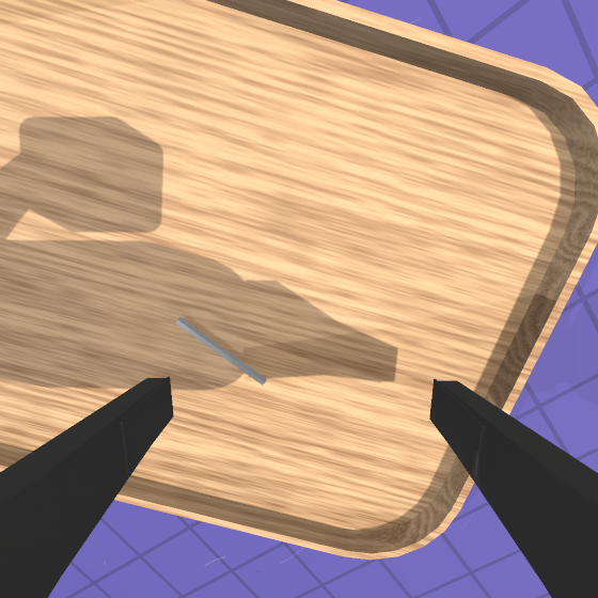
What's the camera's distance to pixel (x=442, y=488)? 5.1 inches.
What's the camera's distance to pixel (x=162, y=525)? 5.7 inches.
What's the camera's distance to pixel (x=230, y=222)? 4.2 inches.
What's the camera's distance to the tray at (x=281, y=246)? 4.3 inches.
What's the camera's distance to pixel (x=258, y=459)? 5.2 inches.
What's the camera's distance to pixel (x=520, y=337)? 4.4 inches.
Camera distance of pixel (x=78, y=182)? 4.2 inches.
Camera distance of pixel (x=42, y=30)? 3.7 inches.
